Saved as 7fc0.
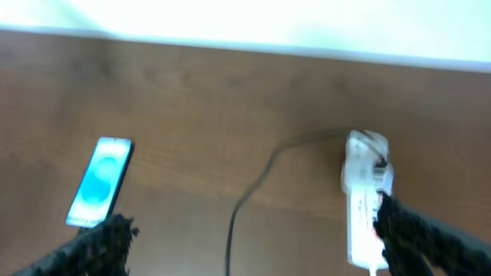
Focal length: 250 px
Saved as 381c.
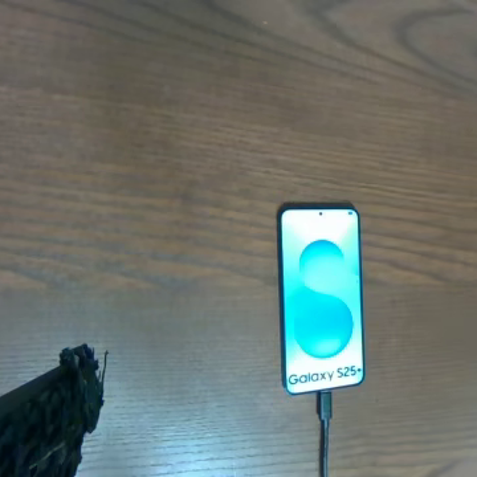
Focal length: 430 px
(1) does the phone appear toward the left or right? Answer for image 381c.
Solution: Right.
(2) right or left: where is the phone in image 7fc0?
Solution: Left.
